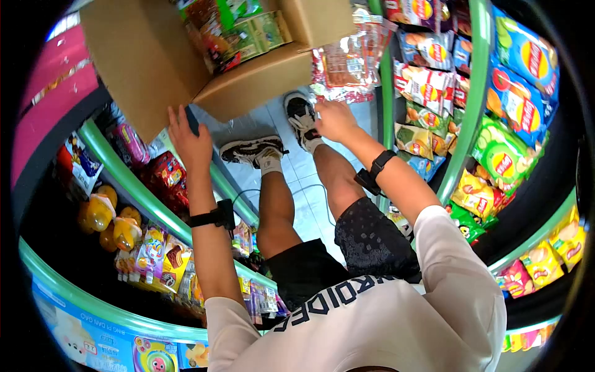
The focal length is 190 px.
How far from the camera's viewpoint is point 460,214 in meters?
0.527

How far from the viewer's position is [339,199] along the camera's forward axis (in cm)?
45.5

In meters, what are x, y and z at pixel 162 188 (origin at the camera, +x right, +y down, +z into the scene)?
(-0.471, 0.017, 0.523)

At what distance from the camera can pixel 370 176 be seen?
0.400 meters

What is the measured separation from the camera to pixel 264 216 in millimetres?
580

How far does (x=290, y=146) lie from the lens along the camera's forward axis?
90.7cm

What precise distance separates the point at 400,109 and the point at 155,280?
1027 mm

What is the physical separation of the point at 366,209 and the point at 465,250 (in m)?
0.263

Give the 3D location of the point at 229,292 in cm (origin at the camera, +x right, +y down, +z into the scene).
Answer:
(-13.1, 19.9, 29.0)

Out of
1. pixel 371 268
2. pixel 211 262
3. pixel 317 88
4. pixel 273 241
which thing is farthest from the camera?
pixel 317 88

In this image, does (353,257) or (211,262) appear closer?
(211,262)

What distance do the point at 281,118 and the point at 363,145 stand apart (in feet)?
1.606

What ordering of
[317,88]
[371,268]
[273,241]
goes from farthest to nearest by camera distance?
[317,88] → [273,241] → [371,268]

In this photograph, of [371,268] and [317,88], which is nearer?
[371,268]

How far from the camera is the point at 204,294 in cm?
28.1

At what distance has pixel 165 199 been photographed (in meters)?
0.554

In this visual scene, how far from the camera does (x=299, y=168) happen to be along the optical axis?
1.036 m

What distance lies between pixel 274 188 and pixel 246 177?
371mm

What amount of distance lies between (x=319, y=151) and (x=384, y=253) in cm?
41.0

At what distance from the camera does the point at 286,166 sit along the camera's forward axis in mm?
962

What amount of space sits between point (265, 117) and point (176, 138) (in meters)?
0.469

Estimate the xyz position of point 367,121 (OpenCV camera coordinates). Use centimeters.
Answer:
(37.0, -34.5, 98.7)
